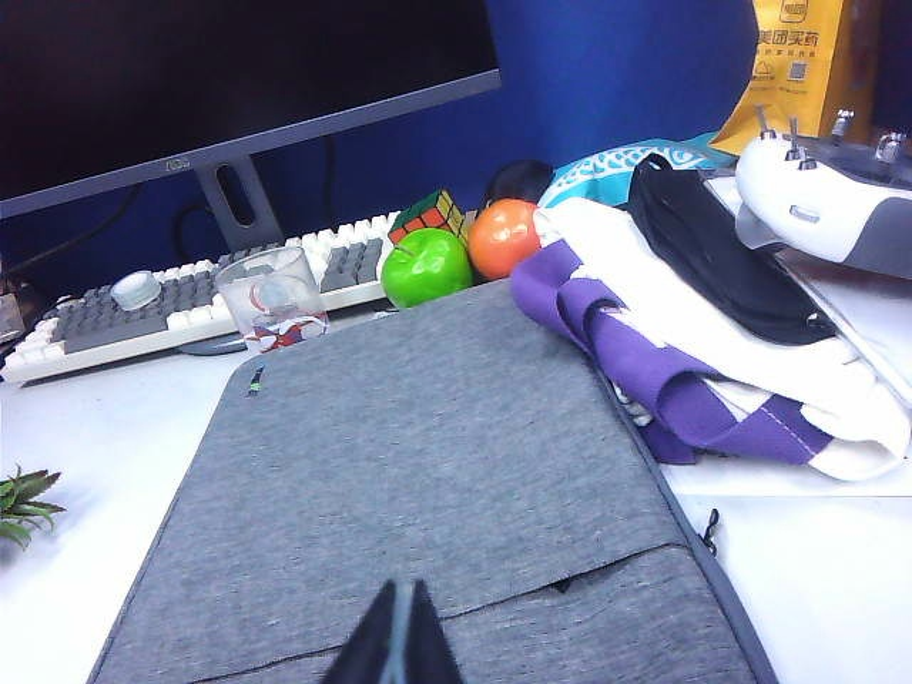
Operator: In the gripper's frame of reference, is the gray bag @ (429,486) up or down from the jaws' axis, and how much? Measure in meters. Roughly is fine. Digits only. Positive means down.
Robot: 0.17
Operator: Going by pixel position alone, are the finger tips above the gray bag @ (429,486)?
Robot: no
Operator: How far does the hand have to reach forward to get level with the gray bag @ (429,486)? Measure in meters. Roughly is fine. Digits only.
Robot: 0.20
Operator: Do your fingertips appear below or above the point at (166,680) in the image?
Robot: above
